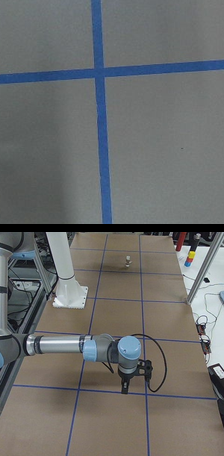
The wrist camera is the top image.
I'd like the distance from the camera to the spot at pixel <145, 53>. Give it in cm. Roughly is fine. 36 cm
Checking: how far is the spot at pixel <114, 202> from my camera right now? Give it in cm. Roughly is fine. 36 cm
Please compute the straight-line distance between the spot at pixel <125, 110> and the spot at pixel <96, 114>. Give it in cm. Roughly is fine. 3 cm
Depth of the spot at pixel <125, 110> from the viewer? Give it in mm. 362 mm
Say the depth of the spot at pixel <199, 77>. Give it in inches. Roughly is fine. 14 in
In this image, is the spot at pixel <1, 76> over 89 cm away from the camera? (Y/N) N
